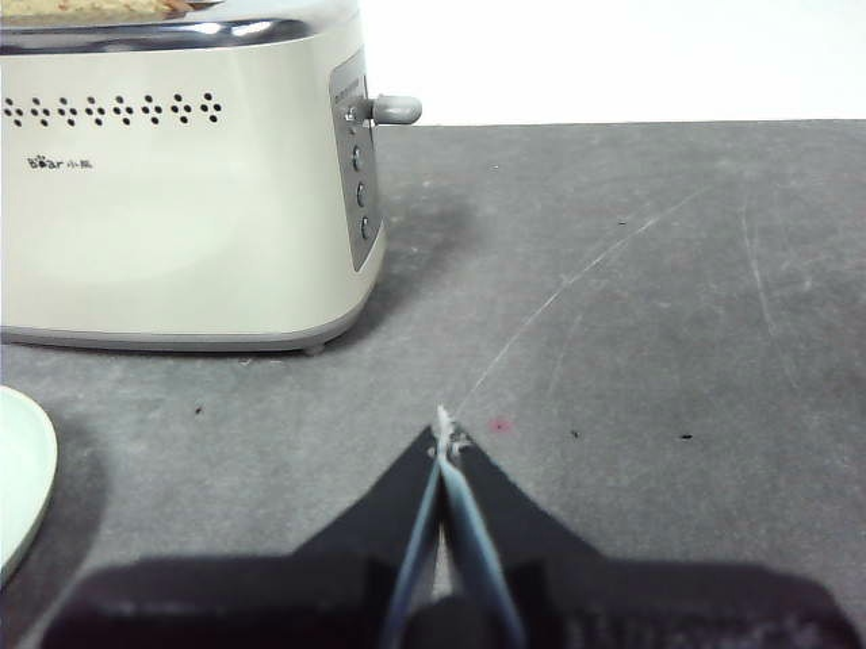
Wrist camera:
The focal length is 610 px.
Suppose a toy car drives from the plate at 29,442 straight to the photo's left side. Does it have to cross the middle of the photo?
no
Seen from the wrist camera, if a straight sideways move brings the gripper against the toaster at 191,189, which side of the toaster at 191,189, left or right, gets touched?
right
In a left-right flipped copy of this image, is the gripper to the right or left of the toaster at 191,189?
left
